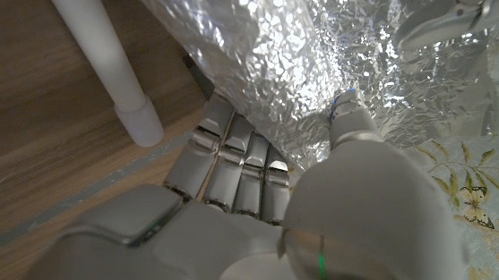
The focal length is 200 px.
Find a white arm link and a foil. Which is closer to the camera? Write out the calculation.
White arm link: pixel (107, 63), depth ≈ 15.8 cm
Foil: pixel (303, 63), depth ≈ 9.1 cm
Depths: 9.1 < 15.8
Closer: foil
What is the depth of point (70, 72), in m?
0.173
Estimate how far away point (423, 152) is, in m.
0.487
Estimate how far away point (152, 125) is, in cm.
21.4
